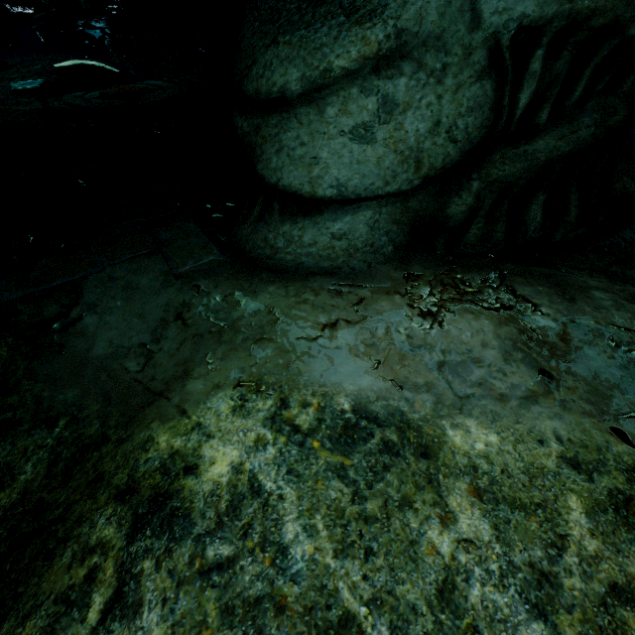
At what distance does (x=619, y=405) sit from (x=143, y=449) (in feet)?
11.5

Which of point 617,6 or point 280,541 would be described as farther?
point 617,6

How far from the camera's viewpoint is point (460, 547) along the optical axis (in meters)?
1.77

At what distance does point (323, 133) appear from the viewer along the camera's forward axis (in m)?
2.87

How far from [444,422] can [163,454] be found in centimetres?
199

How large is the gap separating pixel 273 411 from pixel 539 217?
12.0ft

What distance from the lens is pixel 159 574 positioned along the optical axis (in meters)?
1.71

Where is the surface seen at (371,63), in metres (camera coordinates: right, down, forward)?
(0.45, -2.09, 2.62)

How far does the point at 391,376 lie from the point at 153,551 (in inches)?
74.1

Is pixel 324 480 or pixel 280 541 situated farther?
pixel 324 480

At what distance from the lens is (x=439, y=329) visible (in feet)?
8.98

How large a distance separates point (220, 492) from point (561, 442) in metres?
2.29

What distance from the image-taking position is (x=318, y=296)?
3.15m

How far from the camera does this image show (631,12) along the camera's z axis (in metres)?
2.49

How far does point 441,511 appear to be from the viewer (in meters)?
1.89

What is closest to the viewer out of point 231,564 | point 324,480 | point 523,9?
point 231,564

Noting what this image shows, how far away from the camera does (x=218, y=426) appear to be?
7.50 feet

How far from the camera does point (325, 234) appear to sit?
3250 millimetres

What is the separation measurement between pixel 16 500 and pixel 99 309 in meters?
1.71

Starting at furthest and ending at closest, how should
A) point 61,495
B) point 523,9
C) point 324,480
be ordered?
point 523,9, point 61,495, point 324,480

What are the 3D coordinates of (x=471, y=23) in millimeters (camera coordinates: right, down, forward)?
(1245, -2374, 2562)

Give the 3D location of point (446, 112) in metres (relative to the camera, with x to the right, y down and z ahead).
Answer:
(1.14, -1.80, 2.79)

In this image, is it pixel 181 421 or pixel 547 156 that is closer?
pixel 181 421
